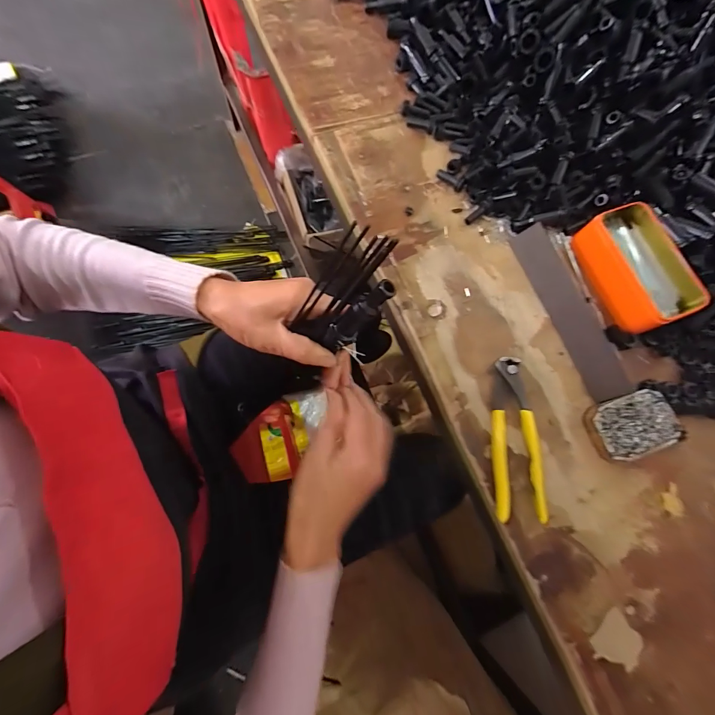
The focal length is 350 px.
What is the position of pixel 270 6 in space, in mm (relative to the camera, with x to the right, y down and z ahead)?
(-125, -501, 501)

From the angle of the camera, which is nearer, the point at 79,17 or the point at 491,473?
the point at 491,473

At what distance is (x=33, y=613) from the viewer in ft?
0.591

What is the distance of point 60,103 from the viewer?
121.7 cm

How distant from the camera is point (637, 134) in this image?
432 millimetres

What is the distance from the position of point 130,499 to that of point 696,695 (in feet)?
1.679

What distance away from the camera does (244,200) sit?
1.239 meters

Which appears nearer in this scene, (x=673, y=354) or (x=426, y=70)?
(x=673, y=354)

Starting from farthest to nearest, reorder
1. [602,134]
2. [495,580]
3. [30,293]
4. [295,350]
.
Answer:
1. [495,580]
2. [602,134]
3. [30,293]
4. [295,350]

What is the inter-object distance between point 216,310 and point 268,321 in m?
0.049

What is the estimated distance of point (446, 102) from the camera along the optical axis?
0.467m

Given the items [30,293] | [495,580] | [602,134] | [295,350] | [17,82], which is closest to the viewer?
[295,350]

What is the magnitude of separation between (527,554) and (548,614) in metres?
0.053

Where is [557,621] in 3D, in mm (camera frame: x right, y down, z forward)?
(187, 247, 328)

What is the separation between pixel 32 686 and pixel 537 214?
0.562 meters

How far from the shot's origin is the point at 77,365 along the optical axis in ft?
0.834

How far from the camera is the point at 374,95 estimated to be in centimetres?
48.0

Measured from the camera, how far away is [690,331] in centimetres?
40.2

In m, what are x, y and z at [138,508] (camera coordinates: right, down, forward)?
(-0.152, 0.105, 0.244)

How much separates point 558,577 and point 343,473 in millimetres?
240

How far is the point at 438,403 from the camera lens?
382 millimetres

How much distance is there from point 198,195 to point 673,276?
52.33 inches
